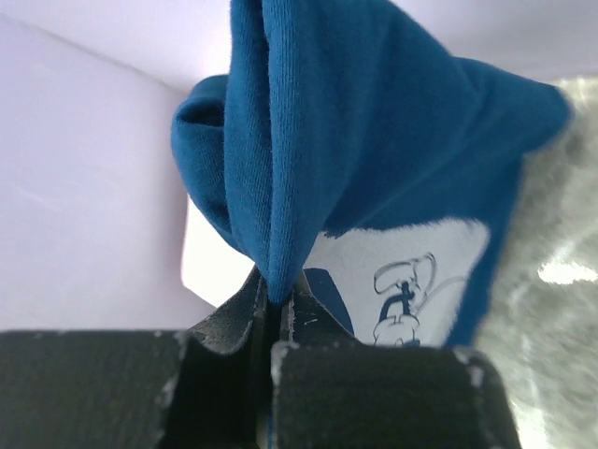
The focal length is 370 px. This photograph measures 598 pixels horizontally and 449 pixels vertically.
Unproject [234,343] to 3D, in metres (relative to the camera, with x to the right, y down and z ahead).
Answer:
(-0.012, 0.022, 0.070)

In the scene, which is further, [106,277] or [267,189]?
[106,277]

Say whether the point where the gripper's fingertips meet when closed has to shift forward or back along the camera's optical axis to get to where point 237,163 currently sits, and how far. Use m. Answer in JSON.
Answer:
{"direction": "back", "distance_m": 0.046}

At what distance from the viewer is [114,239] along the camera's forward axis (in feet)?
1.35

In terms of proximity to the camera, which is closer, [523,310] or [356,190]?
[356,190]

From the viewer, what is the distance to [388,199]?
0.472ft

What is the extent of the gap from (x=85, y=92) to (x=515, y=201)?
16.08 inches

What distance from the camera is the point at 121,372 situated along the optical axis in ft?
0.10

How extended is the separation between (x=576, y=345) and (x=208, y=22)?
34.3 centimetres

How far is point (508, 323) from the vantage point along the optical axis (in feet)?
0.84

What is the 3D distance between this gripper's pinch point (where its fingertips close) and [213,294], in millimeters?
262

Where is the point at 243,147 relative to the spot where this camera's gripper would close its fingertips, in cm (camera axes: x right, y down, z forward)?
(-0.9, -3.9, -4.9)

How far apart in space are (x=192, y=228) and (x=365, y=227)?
311 millimetres

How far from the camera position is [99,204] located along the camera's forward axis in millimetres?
396

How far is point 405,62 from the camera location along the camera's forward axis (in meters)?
0.13

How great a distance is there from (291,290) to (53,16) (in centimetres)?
35.3

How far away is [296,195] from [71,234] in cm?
37.2

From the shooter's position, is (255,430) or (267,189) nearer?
(255,430)

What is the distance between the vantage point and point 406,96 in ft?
0.44

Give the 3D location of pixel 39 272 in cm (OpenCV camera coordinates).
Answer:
(-25.9, 4.6, 36.3)

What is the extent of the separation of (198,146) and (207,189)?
0.047 feet

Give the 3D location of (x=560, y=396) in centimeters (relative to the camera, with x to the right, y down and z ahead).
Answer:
(17.0, 10.9, 23.4)

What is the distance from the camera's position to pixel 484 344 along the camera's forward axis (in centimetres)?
26.6

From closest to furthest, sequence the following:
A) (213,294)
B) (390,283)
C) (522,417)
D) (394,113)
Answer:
(394,113) < (390,283) < (522,417) < (213,294)

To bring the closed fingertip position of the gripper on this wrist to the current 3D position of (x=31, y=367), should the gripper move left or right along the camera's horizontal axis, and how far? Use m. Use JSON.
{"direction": "left", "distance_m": 0.017}

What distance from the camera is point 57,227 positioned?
14.56 inches

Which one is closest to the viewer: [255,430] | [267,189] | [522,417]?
[255,430]
